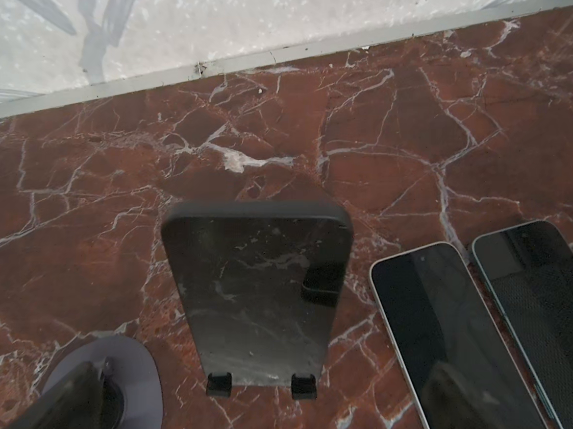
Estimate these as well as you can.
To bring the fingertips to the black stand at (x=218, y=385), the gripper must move 2 centimetres to the left, 11 centimetres down and 8 centimetres forward.
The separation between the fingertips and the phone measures 5 centimetres.
